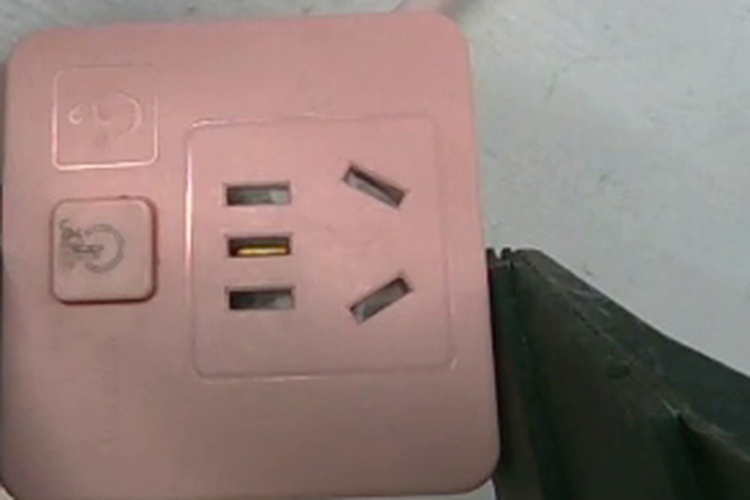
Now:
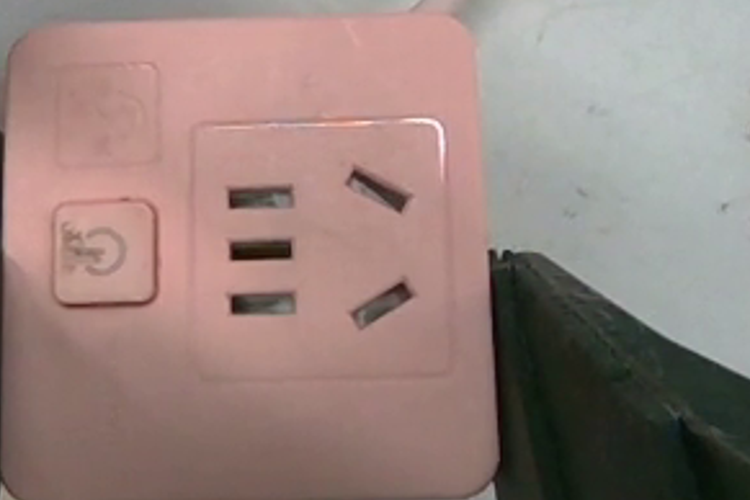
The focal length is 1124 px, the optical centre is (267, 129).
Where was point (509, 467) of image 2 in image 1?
on the gripper
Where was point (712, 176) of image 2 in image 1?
[743, 256]
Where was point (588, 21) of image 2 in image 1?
[607, 75]
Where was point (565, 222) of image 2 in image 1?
hidden
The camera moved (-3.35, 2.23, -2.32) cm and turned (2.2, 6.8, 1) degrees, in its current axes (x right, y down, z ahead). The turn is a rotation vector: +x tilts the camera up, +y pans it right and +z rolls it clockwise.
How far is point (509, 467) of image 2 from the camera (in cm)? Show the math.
In image 1: it moves with the camera, so can't triangulate
Depth by eye ≈ 12.9 cm
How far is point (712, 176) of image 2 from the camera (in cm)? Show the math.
In image 1: (743, 256)
Lens distortion: small
Without the rotation = (743, 256) rotated by (-2.2, -6.8, -1) degrees = (597, 287)
Disparity in x = 597 − 712 = -115 px
Pixels from centre = 597 − 267 = 330 px
Depth = (focal length × move right − pixels from centre × move ahead) ÷ disparity = (1124 × (-3.35) − 330 × (-2.32)) ÷ (-115) = (-3765.4 − (-765.6)) ÷ (-115) = -2999.8 ÷ (-115) = 26.1 cm
